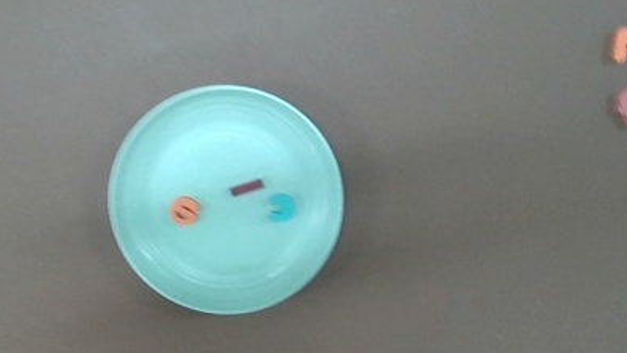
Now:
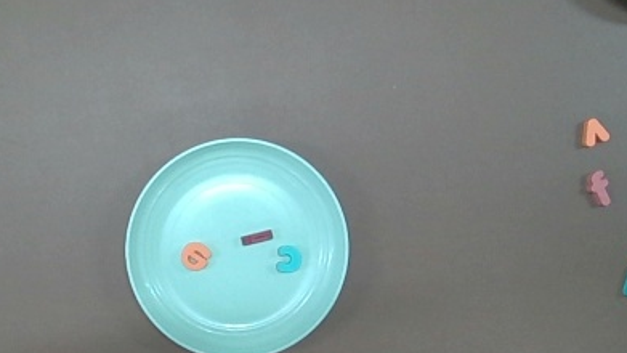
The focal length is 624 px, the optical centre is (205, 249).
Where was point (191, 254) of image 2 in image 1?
[179, 209]
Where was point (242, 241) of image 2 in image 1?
[232, 192]
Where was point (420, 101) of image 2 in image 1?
[421, 24]
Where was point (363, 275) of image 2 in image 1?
[362, 218]
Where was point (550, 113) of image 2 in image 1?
[573, 25]
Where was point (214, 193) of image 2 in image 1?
[198, 144]
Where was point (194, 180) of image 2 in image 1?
[177, 132]
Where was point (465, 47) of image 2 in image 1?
out of view
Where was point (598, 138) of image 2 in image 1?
out of view
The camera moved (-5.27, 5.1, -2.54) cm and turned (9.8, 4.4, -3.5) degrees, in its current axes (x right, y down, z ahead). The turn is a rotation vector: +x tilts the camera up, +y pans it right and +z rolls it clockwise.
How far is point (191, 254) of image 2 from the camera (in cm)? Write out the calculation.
In image 1: (179, 209)
Lens distortion: small
With the camera's turn undone = (179, 209) rotated by (-9.8, -4.4, 3.5) degrees = (130, 313)
Shift in x = 130 − 191 = -61 px
Pixels from centre = 130 − 205 = -75 px
Depth = (focal length × move right − pixels from centre × move ahead) ÷ shift = (624 × (-5.27) − (-75) × (-2.54)) ÷ (-61) = (-3288.48 − 190.5) ÷ (-61) = -3478.98 ÷ (-61) = 57.0 cm
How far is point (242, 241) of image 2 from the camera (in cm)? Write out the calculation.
In image 1: (232, 192)
Lens distortion: small
With the camera's turn undone = (232, 192) rotated by (-9.8, -4.4, 3.5) degrees = (184, 299)
Shift in x = 184 − 242 = -58 px
Pixels from centre = 184 − 205 = -21 px
Depth = (focal length × move right − pixels from centre × move ahead) ÷ shift = (624 × (-5.27) − (-21) × (-2.54)) ÷ (-58) = (-3288.48 − 53.34) ÷ (-58) = -3341.82 ÷ (-58) = 57.6 cm
